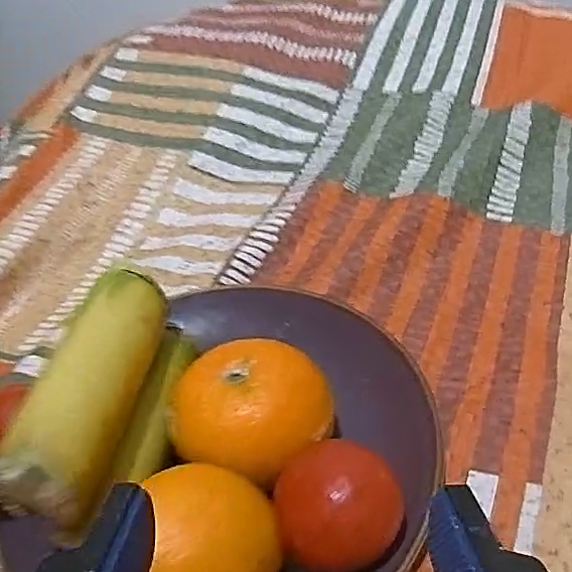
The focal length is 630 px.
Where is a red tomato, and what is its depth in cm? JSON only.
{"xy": [335, 497], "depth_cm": 19.8}
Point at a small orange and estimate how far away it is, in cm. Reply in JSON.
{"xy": [252, 402], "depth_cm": 22.7}
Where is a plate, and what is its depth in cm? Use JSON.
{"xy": [381, 393], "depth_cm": 26.2}
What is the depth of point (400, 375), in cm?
26.2
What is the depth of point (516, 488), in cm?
23.5
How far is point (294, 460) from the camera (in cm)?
21.3
